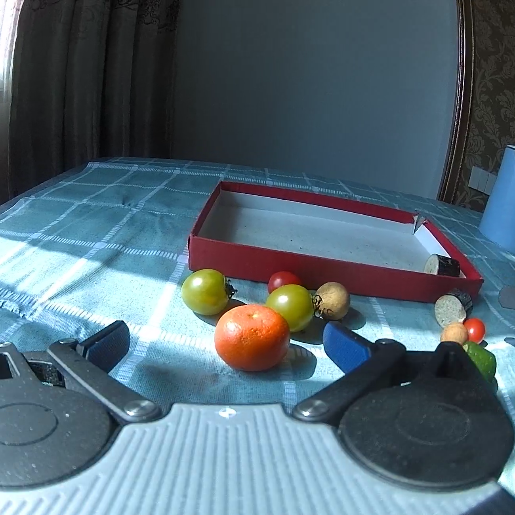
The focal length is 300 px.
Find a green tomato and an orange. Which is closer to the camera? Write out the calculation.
Green tomato: pixel (290, 301), depth ≈ 19.4 cm
Orange: pixel (250, 335), depth ≈ 15.4 cm
Comparison: 15.4 < 19.4
Answer: orange
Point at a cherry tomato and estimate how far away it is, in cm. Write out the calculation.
Position in the image: (281, 276)
Opposite edges: (267, 284), (297, 276)
Size in pixels = √((297 - 267)² + (284 - 276)²) = 31 px
True size ≈ 2.5 cm
Depth = focal length × true size / size in pixels = 300 × 2.5 / 31 = 24.2 cm
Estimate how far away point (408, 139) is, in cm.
98.1
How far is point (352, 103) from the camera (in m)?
1.023
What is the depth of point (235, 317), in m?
0.165
